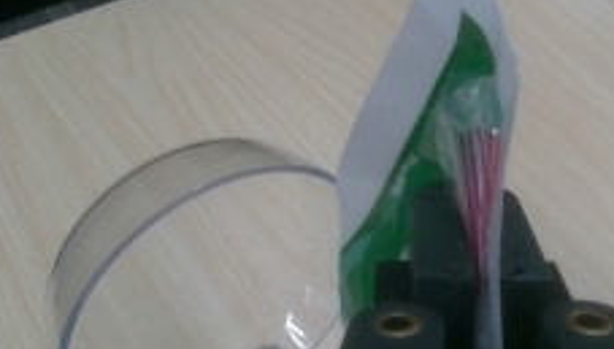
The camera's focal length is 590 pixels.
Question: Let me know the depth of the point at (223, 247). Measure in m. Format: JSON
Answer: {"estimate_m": 0.326}

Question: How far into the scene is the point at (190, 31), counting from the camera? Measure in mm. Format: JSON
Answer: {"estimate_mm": 436}

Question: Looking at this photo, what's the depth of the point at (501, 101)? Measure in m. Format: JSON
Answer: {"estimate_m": 0.093}

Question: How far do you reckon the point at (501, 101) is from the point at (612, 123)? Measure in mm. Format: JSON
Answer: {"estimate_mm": 321}

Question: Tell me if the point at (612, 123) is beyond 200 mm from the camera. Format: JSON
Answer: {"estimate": true}

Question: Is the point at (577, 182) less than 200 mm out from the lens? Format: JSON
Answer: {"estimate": false}

